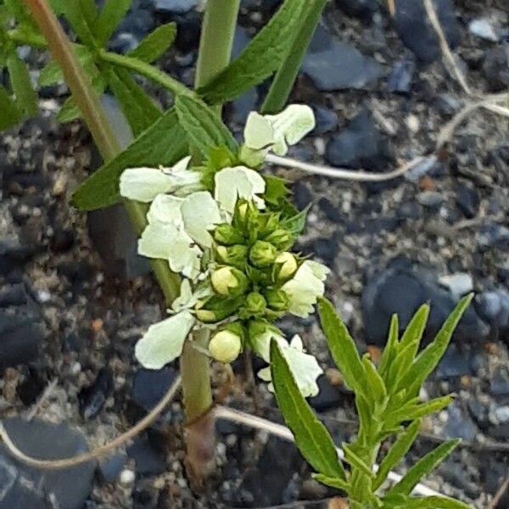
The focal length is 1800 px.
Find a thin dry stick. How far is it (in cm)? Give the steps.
Position in the image: (290, 438)
Edge pixels: (215, 407), (439, 495)
Size in the image = √((439 - 215)² + (495 - 407)²) = 241 px
Real size ≈ 4.6 cm
Distance from the camera = focal length × real size / size in the image = 1800 × 4.6 / 241 = 34.4 cm
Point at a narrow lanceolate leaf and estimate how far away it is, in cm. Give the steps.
Position in the image: (303, 420)
Edge pixels: (271, 343), (342, 479)
Size in the image = √((342 - 271)² + (479 - 343)²) = 153 px
Real size ≈ 2.3 cm
Distance from the camera = focal length × real size / size in the image = 1800 × 2.3 / 153 = 27.1 cm
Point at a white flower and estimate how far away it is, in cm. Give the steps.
Position in the image: (159, 181)
Edge pixels: (120, 187), (199, 176)
Size in the image = √((199 - 120)² + (187 - 176)²) = 80 px
Real size ≈ 1.1 cm
Distance from the camera = focal length × real size / size in the image = 1800 × 1.1 / 80 = 24.8 cm
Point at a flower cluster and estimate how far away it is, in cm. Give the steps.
Position in the image: (229, 249)
Edge pixels: (249, 114), (270, 387)
Size in the image = √((270 - 249)² + (387 - 114)²) = 274 px
Real size ≈ 3.8 cm
Distance from the camera = focal length × real size / size in the image = 1800 × 3.8 / 274 = 25.0 cm
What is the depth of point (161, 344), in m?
0.251
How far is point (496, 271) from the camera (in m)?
0.383
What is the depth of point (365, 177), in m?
0.388
